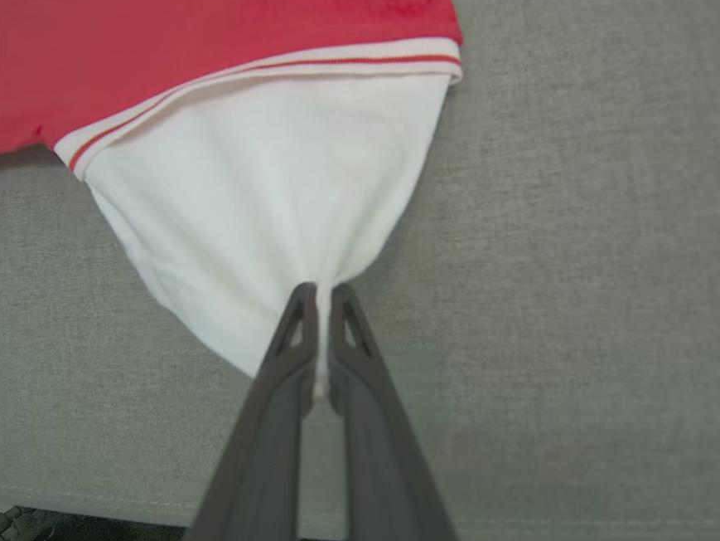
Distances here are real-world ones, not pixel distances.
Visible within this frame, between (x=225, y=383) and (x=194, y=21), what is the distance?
6.23 inches

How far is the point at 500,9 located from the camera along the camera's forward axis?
162 mm

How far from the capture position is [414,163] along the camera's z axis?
14.3 cm

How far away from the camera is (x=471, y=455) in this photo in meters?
0.149

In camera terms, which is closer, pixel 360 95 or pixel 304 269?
pixel 304 269

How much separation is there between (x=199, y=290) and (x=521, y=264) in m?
0.116

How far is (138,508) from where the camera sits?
171 millimetres

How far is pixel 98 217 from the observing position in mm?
181

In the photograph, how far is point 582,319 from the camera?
147 mm

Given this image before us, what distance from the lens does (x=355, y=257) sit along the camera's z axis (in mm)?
126

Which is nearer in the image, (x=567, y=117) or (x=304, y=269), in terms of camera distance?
(x=304, y=269)

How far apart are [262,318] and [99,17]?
0.175 meters

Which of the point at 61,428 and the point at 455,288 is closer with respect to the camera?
the point at 455,288

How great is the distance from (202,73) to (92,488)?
0.636ft

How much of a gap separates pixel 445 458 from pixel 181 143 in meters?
0.154

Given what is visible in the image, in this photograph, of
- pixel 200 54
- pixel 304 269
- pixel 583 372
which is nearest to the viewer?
pixel 304 269

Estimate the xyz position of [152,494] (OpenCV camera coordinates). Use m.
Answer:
(-0.092, 0.100, 0.171)

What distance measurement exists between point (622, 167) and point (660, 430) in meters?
0.091

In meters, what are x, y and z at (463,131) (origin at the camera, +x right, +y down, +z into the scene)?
(0.039, -0.053, 0.158)

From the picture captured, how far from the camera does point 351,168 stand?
13.9 centimetres

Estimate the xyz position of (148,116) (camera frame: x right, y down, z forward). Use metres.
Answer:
(-0.082, -0.060, 0.151)

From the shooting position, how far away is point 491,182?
0.509 ft

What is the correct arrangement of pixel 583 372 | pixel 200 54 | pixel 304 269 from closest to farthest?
pixel 304 269 → pixel 583 372 → pixel 200 54
